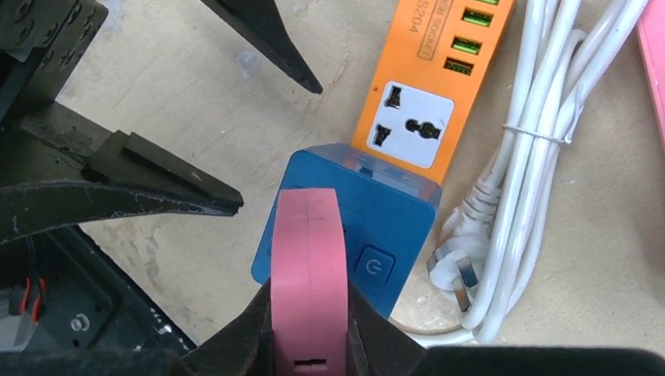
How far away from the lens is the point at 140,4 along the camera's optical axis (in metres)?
0.289

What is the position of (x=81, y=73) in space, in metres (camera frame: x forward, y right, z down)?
(0.311, -0.177, -0.080)

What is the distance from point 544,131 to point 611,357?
0.182m

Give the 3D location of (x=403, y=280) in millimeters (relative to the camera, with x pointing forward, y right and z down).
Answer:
(165, 26, 34)

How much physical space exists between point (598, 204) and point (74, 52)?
0.240 m

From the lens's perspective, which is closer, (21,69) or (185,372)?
(185,372)

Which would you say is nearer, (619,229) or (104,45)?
(619,229)

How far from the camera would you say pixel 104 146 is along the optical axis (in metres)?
0.155

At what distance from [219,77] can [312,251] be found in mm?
208

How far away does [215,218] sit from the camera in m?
0.293

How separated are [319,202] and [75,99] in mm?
272

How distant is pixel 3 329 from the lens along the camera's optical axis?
0.359 m

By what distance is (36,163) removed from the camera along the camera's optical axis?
11.6cm

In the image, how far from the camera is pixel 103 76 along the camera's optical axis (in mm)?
306

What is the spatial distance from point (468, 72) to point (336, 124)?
0.264ft

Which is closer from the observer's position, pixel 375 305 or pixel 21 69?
pixel 21 69

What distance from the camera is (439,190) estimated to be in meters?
0.201

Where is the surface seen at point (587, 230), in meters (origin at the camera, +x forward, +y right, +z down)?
(0.227, 0.128, 0.021)

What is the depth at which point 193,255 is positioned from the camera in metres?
0.302

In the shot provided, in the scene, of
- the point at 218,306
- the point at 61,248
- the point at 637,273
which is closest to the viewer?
the point at 637,273

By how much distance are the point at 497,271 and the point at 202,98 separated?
201 millimetres

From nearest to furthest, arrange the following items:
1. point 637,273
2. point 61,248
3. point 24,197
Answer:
point 24,197
point 637,273
point 61,248

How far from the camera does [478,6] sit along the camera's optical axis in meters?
0.202
